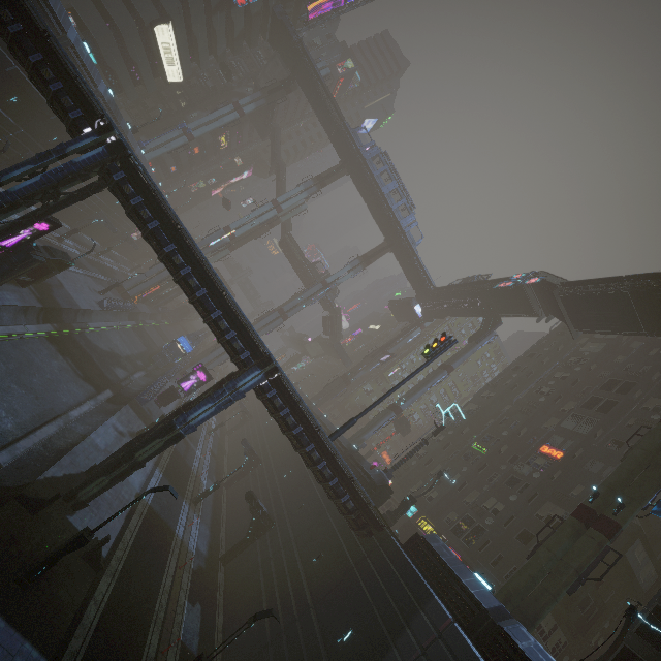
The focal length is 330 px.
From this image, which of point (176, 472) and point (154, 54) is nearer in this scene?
point (176, 472)

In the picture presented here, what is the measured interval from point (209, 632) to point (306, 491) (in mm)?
11589

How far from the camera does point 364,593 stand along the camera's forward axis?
701 inches

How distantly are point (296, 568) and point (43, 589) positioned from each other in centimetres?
1405

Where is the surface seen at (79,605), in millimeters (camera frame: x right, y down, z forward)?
(-10219, 11184, 13430)

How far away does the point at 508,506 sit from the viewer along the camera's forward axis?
28.4 metres

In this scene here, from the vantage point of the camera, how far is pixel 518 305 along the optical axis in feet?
136

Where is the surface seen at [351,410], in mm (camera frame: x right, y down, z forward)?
(4600, 17392, 71812)

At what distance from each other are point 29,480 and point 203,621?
42.9 feet

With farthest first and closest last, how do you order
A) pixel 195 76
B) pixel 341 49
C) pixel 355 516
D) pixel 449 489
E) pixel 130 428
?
1. pixel 341 49
2. pixel 195 76
3. pixel 449 489
4. pixel 130 428
5. pixel 355 516

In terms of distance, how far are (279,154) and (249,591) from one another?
68983 mm

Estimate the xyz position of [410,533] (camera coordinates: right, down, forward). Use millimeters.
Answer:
(8083, 20494, 33375)

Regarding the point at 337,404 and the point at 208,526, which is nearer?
the point at 208,526

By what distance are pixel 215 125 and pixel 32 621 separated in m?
58.5

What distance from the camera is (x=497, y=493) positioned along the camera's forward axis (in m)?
30.1

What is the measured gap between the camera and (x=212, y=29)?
47.4 m

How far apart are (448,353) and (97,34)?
78740 millimetres

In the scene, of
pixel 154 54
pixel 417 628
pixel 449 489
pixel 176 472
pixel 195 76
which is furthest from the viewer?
pixel 195 76

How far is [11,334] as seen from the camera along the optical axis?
2112 cm

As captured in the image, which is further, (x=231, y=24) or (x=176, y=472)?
(x=231, y=24)

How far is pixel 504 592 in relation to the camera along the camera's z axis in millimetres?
18203

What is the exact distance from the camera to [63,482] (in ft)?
54.9

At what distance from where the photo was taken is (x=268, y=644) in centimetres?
1839
